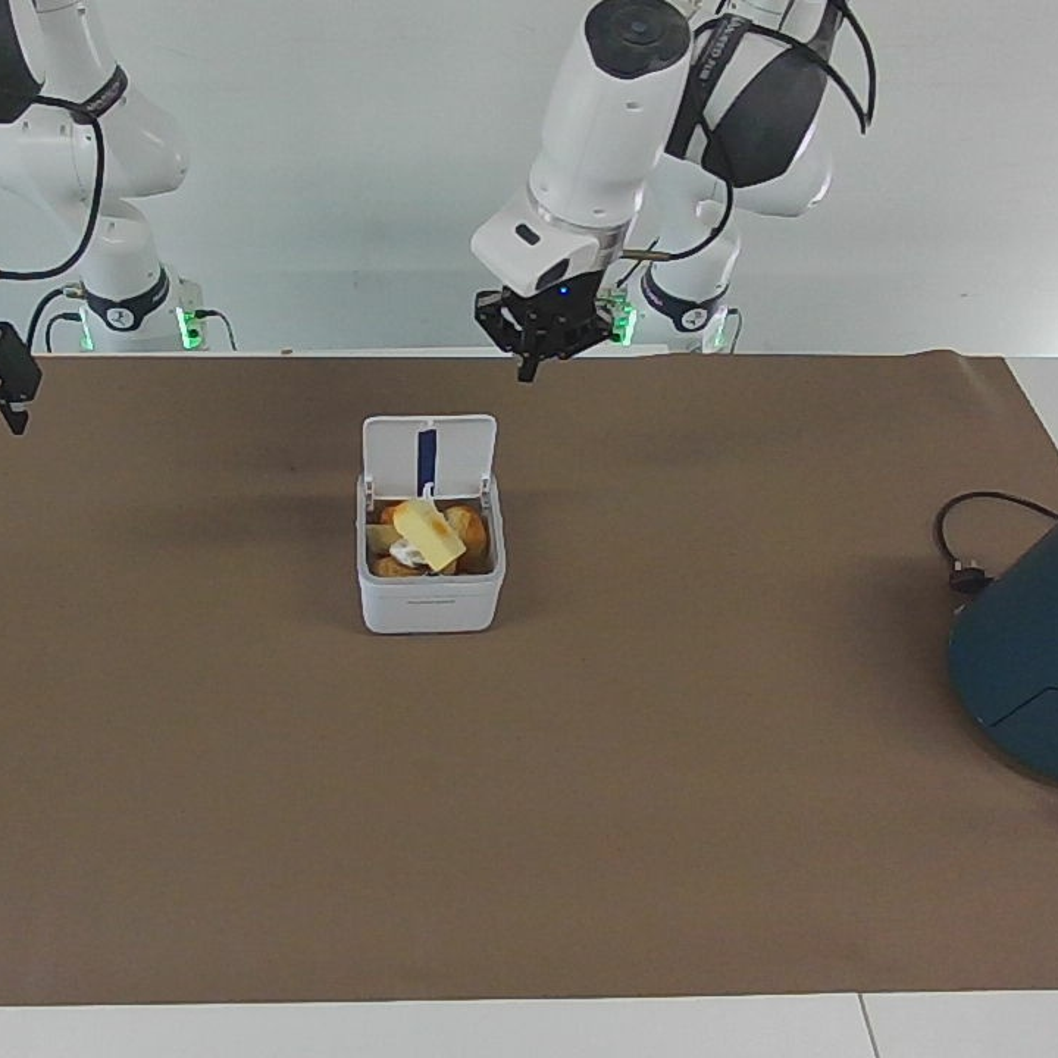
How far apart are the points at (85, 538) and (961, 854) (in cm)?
97.6
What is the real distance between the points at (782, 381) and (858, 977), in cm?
74.1
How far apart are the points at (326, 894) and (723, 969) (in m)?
0.359
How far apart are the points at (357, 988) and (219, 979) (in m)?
0.121
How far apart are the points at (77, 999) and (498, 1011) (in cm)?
36.2
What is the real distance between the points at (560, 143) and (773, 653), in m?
0.613
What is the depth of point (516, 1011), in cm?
77.6
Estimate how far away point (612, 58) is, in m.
0.574
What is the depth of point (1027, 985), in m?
0.802
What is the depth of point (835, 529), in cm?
108.0
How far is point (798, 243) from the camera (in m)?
1.899
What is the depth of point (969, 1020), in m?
0.782
